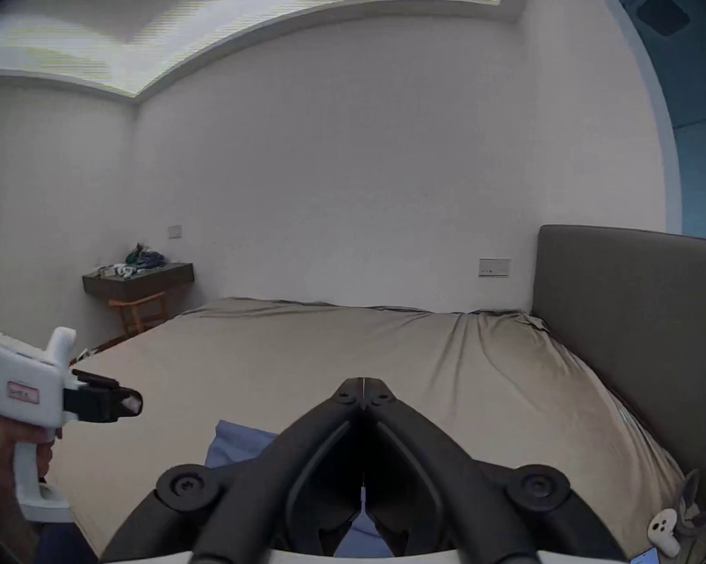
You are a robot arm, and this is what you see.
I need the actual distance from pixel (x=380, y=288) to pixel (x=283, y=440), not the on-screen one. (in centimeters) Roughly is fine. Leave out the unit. 135
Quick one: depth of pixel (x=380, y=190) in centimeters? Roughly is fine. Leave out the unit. 129
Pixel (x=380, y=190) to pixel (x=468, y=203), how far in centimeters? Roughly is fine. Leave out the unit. 47
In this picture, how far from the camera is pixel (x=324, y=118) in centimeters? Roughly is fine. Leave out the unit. 125
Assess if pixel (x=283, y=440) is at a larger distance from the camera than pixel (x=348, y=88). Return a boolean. False
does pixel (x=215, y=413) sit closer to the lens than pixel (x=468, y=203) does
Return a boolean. True
